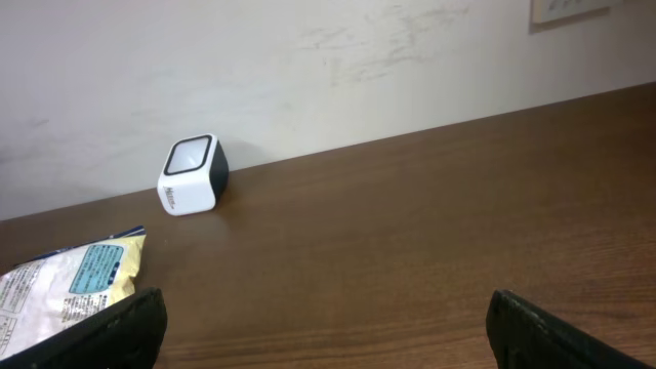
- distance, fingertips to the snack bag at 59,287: 36 centimetres
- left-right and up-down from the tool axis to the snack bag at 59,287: left: 26 centimetres / down: 16 centimetres
